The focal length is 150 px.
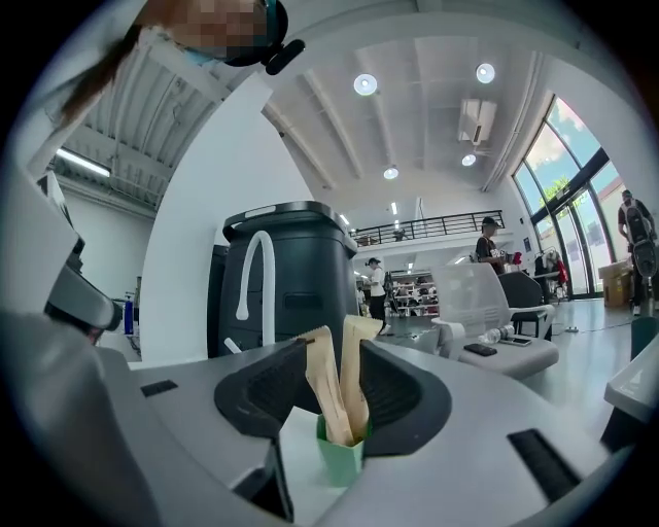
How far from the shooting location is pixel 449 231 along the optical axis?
459.4 centimetres

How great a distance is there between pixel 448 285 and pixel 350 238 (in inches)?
25.63

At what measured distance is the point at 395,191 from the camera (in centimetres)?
525.7

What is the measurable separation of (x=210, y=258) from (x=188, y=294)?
164 mm

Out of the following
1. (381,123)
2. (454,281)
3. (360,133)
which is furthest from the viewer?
(360,133)

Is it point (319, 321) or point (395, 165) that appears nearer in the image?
point (319, 321)

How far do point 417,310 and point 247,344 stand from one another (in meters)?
5.323

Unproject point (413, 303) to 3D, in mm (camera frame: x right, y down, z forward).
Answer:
(2680, 1268, 4762)

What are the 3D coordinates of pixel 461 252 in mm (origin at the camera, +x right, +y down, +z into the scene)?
(4373, -422, 4381)

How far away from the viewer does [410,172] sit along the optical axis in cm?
481.9

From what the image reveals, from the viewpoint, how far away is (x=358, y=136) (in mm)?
3921

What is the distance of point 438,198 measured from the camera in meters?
4.730

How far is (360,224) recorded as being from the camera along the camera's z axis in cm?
634.7

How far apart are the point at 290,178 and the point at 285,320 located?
2.780m

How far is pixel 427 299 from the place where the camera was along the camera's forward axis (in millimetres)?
4573

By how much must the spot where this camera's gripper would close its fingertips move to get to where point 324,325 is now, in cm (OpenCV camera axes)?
(-1.7, 12.7, 33.7)

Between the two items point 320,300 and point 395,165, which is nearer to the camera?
point 320,300

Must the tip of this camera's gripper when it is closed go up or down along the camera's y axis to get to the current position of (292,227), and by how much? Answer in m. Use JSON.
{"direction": "up", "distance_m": 0.183}

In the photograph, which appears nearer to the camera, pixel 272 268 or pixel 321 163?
pixel 272 268

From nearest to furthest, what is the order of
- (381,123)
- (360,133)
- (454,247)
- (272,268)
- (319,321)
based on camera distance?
(272,268), (319,321), (381,123), (360,133), (454,247)

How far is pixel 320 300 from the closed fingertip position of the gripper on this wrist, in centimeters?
36.1

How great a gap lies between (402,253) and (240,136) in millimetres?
5469

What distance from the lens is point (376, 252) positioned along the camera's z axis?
559.4 cm

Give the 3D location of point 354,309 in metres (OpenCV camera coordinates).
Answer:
(0.079, 0.160, 0.547)

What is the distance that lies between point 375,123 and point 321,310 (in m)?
5.289

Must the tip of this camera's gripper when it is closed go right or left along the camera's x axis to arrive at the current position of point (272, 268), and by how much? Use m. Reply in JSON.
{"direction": "left", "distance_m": 0.074}

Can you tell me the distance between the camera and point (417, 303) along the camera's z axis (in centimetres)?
469.1
